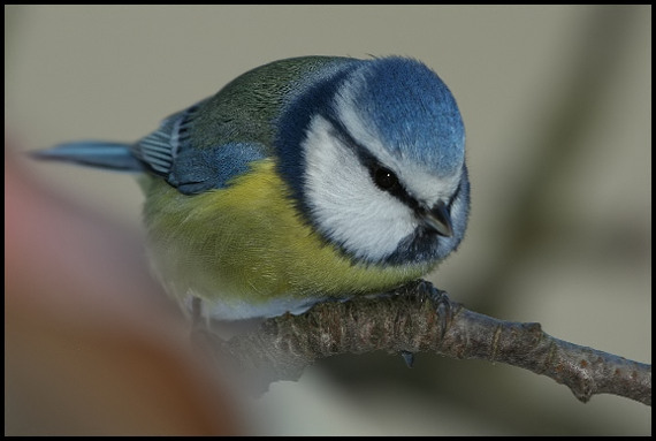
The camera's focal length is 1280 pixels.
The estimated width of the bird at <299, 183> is 2.1 in.
